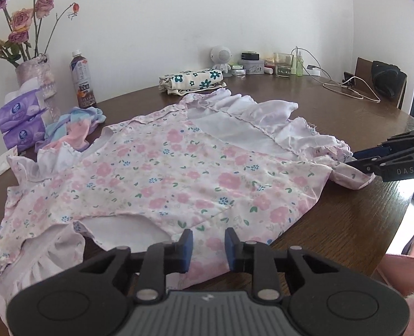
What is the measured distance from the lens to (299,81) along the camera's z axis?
0.723 m

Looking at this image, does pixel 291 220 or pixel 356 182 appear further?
pixel 356 182

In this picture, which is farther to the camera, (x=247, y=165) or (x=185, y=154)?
(x=185, y=154)

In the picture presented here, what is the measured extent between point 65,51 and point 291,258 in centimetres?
79.7

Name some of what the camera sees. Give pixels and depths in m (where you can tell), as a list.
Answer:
- dark wooden table [347, 212]: 0.177 m
- pink sleeve [411, 276]
- pink floral dress [164, 177]: 0.240 m

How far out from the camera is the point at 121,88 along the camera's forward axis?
0.668m

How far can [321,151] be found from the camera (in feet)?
0.830

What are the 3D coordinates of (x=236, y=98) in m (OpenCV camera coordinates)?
(0.065, -0.156, 0.440)

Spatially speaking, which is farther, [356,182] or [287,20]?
[287,20]

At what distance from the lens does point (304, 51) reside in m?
0.932

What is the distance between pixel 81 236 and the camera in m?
0.158

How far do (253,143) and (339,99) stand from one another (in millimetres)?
475

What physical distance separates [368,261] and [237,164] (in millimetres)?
184

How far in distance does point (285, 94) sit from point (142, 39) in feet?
1.729

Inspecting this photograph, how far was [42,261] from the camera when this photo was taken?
139mm

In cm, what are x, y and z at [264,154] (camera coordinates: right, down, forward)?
(7.3, -1.8, 25.7)

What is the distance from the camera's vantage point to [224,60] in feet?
2.426

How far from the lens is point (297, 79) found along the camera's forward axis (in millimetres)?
770
